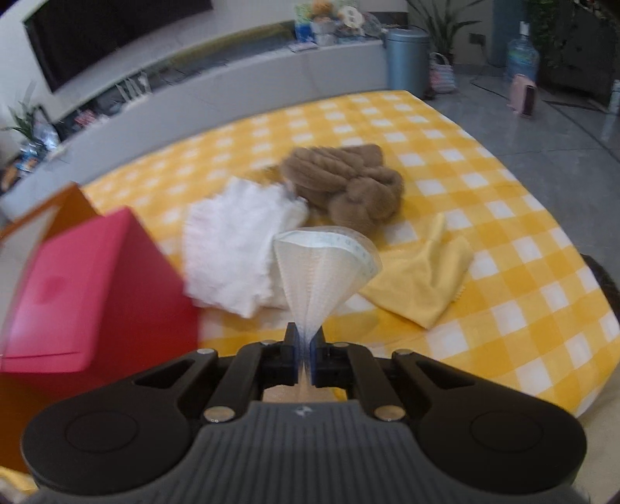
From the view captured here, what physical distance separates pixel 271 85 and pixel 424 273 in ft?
5.06

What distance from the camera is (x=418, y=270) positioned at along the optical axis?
0.690 ft

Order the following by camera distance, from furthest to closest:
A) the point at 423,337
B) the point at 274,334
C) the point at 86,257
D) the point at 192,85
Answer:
the point at 192,85 → the point at 274,334 → the point at 423,337 → the point at 86,257

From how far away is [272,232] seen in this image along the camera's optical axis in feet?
0.74

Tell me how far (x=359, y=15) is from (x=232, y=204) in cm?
175.2

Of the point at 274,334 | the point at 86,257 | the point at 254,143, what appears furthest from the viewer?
the point at 254,143

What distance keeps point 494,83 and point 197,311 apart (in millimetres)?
2317

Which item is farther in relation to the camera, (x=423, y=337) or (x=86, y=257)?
(x=423, y=337)

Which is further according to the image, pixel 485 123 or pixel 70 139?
pixel 70 139

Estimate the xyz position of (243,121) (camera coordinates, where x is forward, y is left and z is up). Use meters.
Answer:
(0.475, 0.115, 0.253)

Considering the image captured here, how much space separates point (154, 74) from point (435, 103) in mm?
1660

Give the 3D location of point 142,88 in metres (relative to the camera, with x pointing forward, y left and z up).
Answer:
(1.334, 1.004, 1.059)

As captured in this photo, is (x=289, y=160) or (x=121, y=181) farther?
(x=121, y=181)

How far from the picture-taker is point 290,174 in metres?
0.24

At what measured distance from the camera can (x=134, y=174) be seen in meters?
0.44

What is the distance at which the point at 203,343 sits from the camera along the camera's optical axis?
8.78 inches

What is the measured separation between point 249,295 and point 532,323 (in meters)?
0.23

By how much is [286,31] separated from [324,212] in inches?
66.52

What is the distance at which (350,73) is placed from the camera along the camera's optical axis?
137.5 centimetres

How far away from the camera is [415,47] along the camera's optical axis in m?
1.09

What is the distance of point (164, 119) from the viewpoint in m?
1.38

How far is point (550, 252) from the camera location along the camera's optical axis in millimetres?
213

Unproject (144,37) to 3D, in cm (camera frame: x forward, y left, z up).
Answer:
(112.6, 96.0, 132.3)
